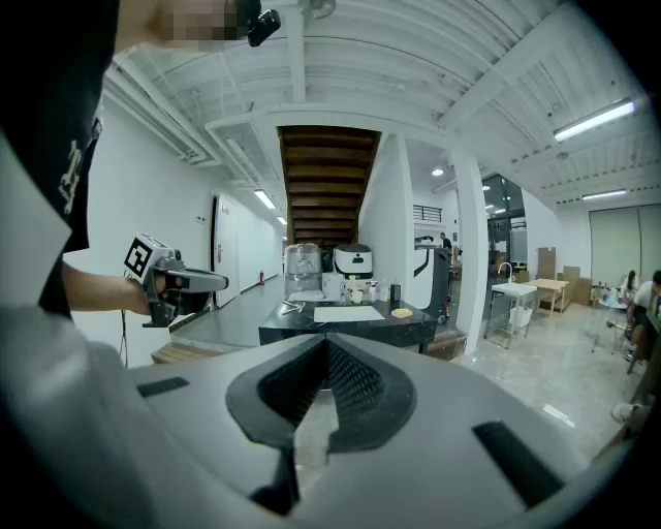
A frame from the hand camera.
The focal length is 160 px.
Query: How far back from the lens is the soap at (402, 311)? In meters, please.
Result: 0.910 meters
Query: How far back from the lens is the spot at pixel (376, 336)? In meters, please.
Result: 0.765 meters
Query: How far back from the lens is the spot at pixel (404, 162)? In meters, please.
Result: 1.483 meters
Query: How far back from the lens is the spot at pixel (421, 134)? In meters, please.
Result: 1.382 meters
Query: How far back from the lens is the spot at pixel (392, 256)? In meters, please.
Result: 1.803 meters
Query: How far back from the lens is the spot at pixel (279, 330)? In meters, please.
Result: 0.737 meters
